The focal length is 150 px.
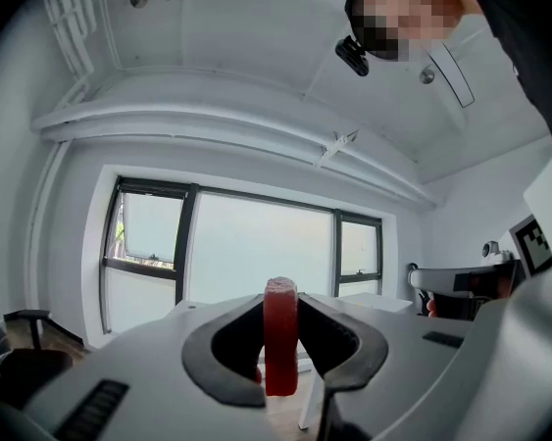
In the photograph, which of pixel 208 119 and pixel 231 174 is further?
pixel 231 174

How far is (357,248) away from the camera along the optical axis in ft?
5.95

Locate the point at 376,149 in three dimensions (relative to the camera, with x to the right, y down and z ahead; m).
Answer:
(1.491, -1.067, 1.812)

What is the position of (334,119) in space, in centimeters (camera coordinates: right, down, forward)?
(76.6, -135.0, 165.3)

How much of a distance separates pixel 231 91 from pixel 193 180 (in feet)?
3.50

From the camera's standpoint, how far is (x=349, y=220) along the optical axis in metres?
1.80

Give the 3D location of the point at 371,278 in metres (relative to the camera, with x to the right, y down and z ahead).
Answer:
(1.317, 0.815, 1.756)

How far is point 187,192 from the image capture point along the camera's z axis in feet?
4.35

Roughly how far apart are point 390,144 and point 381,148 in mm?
418

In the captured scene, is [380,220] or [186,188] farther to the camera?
[380,220]

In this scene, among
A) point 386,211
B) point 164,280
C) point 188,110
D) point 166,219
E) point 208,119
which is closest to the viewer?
point 188,110

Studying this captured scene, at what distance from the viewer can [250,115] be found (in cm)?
79.2

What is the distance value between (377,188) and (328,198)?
745 mm

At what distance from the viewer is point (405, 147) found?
204.2 centimetres

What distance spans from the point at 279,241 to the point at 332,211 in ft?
2.57

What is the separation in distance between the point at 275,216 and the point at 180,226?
946 millimetres

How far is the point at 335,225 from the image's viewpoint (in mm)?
1726

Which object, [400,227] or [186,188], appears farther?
[400,227]

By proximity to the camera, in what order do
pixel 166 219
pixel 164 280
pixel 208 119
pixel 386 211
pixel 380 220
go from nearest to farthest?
pixel 208 119, pixel 164 280, pixel 166 219, pixel 386 211, pixel 380 220

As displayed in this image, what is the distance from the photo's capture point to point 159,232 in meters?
1.34

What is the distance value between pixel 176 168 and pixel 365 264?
242.7 cm

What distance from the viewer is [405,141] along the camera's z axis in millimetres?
1910

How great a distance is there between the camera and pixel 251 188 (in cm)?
139.5
